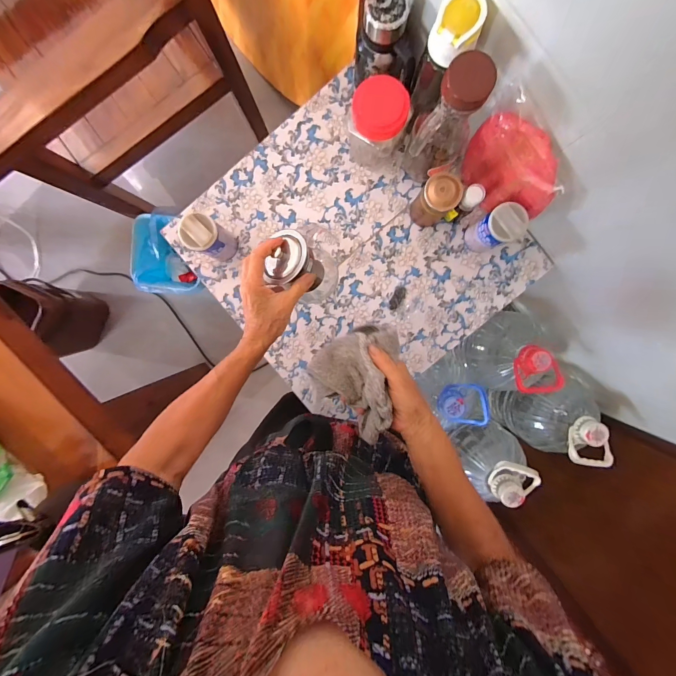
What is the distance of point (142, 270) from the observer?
39.71 inches

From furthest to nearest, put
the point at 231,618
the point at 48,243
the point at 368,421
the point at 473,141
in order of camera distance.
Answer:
the point at 48,243 → the point at 473,141 → the point at 368,421 → the point at 231,618

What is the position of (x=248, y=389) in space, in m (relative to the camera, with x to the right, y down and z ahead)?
(-0.397, 0.228, 1.429)

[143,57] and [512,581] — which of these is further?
[143,57]

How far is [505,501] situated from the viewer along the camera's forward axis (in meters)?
0.789

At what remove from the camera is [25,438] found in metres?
0.566

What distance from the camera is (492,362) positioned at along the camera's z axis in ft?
2.929

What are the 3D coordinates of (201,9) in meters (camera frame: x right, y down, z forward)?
(-0.245, -0.593, 0.566)

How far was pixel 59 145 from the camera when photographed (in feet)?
2.519

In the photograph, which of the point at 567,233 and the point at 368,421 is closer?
the point at 368,421

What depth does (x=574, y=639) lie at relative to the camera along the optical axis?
0.810 feet

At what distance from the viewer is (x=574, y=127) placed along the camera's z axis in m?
0.438

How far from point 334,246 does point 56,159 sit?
0.648 metres

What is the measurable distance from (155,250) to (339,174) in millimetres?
666

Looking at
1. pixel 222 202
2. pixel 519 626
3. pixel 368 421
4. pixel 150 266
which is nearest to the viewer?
pixel 519 626

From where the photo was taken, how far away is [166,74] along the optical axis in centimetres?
76.9

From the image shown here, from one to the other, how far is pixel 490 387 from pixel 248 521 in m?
0.800

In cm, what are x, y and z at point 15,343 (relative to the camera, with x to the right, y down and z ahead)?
(-55.3, 0.9, 54.8)

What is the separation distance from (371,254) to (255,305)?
35.3 centimetres

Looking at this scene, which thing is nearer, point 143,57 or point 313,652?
point 313,652

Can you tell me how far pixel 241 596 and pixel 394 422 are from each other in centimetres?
24.4

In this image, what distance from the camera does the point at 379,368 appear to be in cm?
39.0

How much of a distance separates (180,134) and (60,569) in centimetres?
132.2
